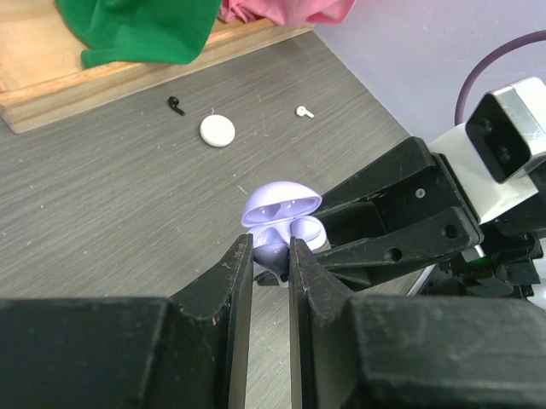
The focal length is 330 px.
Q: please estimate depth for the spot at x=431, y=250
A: 183 mm
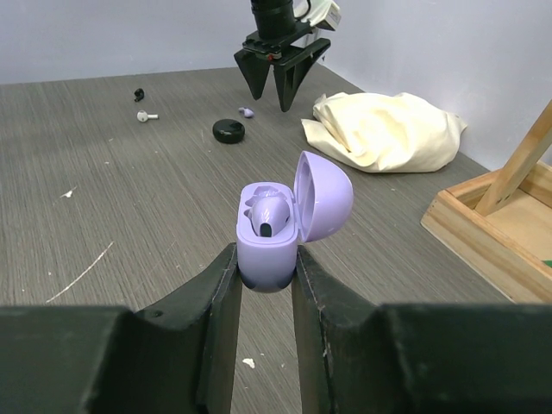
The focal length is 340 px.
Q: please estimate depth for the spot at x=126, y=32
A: 636 mm
